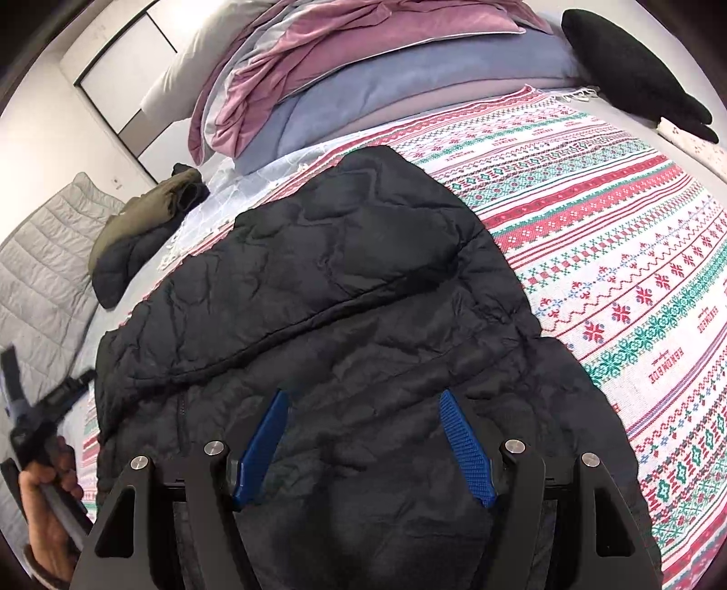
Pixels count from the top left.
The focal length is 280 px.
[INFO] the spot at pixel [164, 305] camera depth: 267 millimetres.
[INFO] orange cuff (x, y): Not in this picture.
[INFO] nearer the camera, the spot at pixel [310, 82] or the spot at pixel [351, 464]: The spot at pixel [351, 464].
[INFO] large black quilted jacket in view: Yes.
